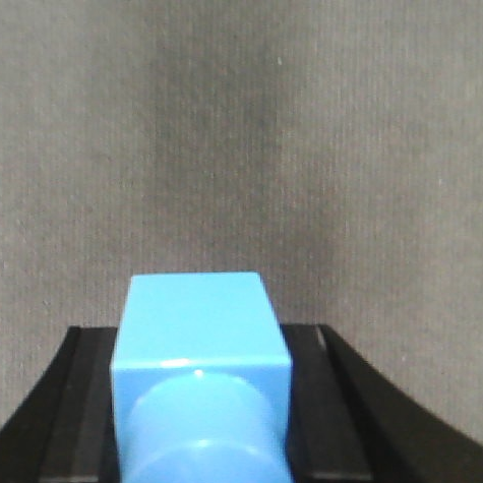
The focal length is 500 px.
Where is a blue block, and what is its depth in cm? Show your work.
Position in the image: (202, 363)
Edge pixels: (112, 381), (290, 380)
Size in pixels = sqrt((290 - 112)^2 + (381 - 380)^2) = 178 px
Actual size ≈ 2.8 cm
Distance from the camera = focal length * actual size / size in pixels = 500 * 2.8 / 178 = 7.9 cm
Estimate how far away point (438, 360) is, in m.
0.202
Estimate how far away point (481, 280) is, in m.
0.200
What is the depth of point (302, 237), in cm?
20.3
